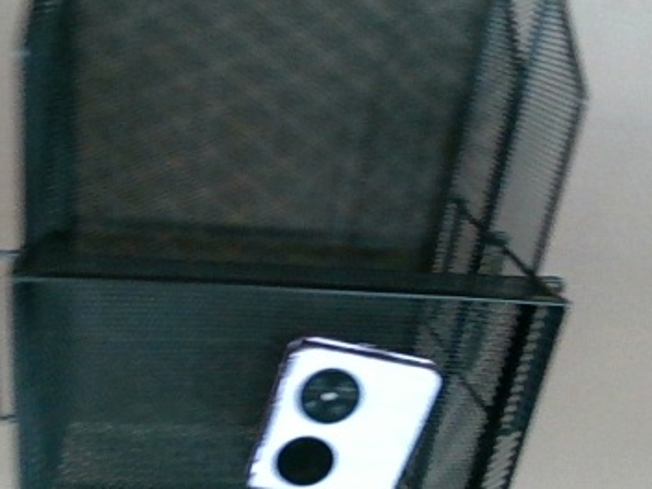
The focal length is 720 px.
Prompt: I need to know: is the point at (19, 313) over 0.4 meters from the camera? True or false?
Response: false

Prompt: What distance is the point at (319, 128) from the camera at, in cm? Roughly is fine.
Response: About 44 centimeters.

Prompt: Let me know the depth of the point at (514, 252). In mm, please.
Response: The point at (514, 252) sits about 387 millimeters away.

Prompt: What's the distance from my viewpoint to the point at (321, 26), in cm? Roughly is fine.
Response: 42 centimeters or so.

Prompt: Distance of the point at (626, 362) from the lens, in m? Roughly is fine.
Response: Around 0.56 meters.

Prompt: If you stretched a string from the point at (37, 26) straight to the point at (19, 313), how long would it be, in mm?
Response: approx 123 millimeters

